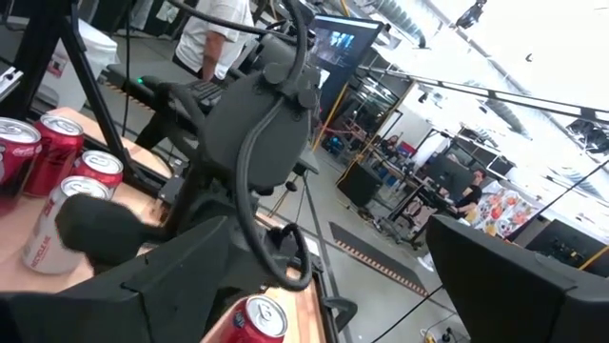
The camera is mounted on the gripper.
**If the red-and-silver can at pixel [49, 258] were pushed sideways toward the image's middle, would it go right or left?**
right

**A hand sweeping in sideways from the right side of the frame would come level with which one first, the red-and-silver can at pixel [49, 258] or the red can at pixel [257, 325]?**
the red can

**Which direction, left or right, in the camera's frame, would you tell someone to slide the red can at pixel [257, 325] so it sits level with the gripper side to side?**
right

